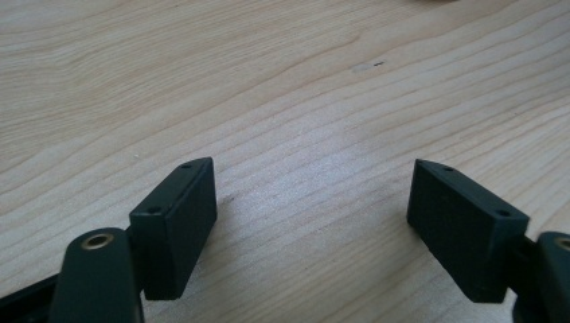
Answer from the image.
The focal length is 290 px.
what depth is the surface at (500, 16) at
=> Estimated at 163 millimetres.
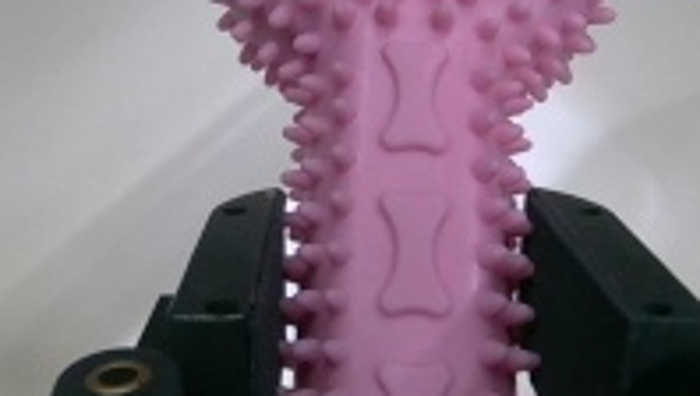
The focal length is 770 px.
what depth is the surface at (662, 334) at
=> Estimated at 72 millimetres.
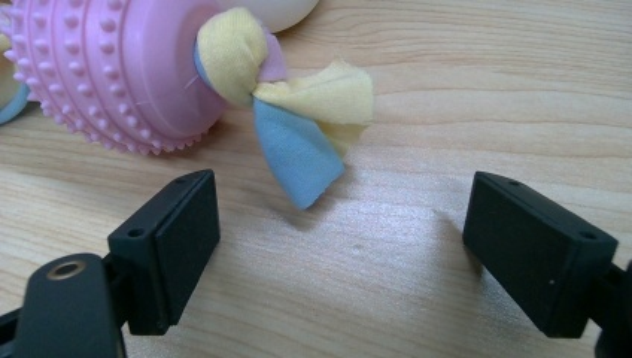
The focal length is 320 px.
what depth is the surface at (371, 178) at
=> Estimated at 110 millimetres.
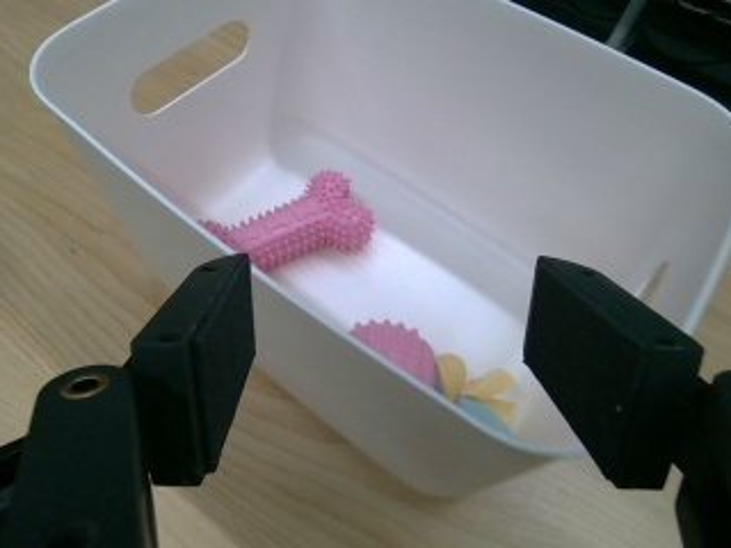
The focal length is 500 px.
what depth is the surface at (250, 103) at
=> Estimated at 320 millimetres.
